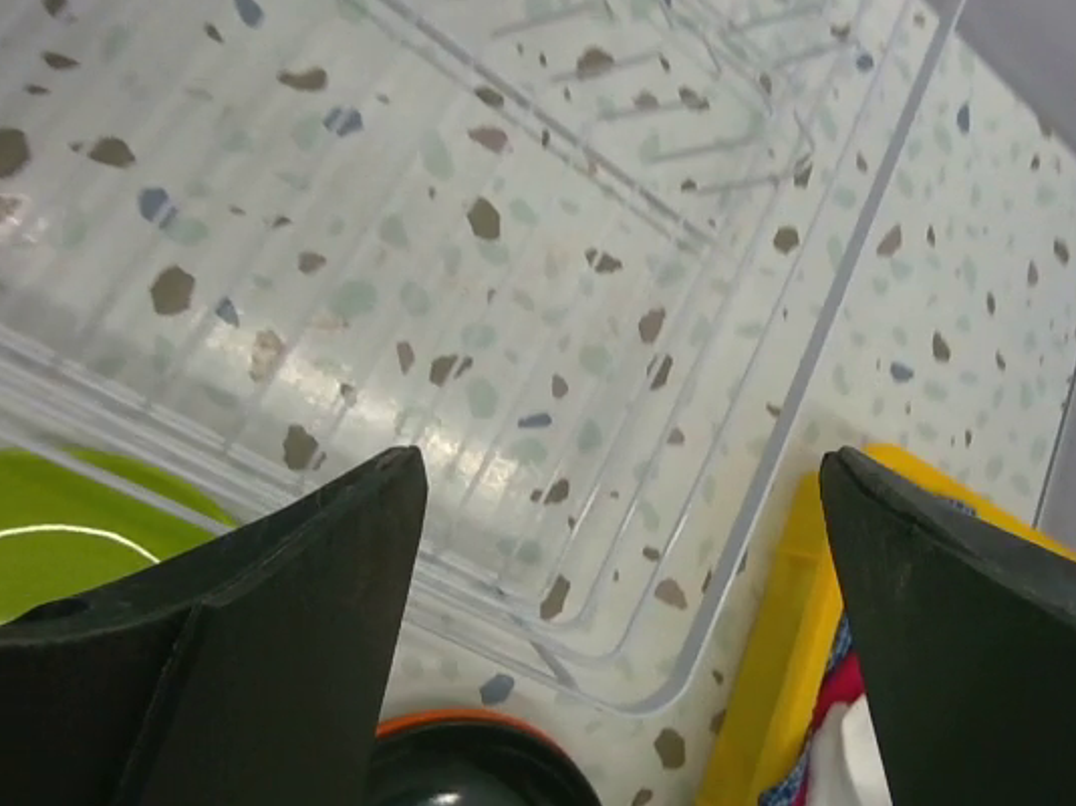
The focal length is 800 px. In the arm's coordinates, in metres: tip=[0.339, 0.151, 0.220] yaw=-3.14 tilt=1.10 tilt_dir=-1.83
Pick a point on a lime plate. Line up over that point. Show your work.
Lime plate: at (53, 534)
Going straight down, the gripper lands at: (400, 478)
Offset right in the image ≈ -0.120 m
Offset up in the image ≈ -0.021 m
Image right, in the arm's axes = (cos(yaw), sin(yaw)) = (cos(-3.14), sin(-3.14)) = (-1.000, -0.002)
Image up, in the arm's axes = (-sin(yaw), cos(yaw)) = (0.002, -1.000)
Move = offset right × image right + offset up × image up = -0.120 × (-1.000, -0.002) + (-0.021) × (0.002, -1.000) = (0.120, 0.021) m
Target = tip + move = (0.339, 0.151) + (0.120, 0.021) = (0.459, 0.172) m
Distance to move = √(0.120² + 0.021²) = 0.122 m
Already lined up (within 0.02 m)? 0.122 ≥ 0.02, so no
